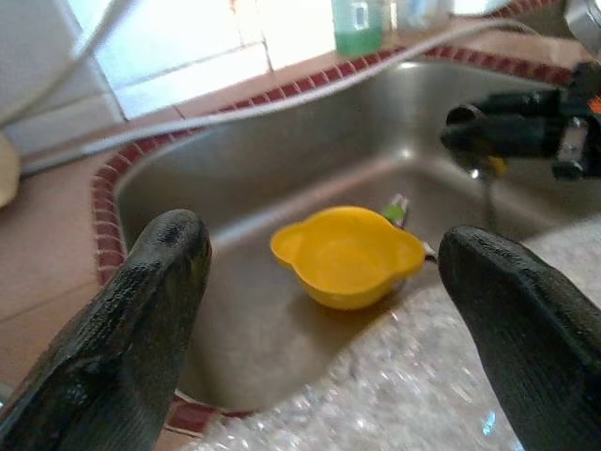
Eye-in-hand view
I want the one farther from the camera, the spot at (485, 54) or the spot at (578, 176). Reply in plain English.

Depth comparison of the spot at (485, 54) and the spot at (578, 176): the farther is the spot at (485, 54).

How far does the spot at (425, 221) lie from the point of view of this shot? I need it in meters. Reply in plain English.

The spot at (425, 221) sits 0.446 m from the camera.

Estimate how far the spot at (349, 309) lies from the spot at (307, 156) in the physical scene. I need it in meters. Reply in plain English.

The segment joining the spot at (307, 156) and the spot at (349, 309) has a length of 0.199 m.

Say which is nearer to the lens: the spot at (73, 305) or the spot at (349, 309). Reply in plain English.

Out of the spot at (73, 305) and the spot at (349, 309), closest to the camera is the spot at (73, 305).

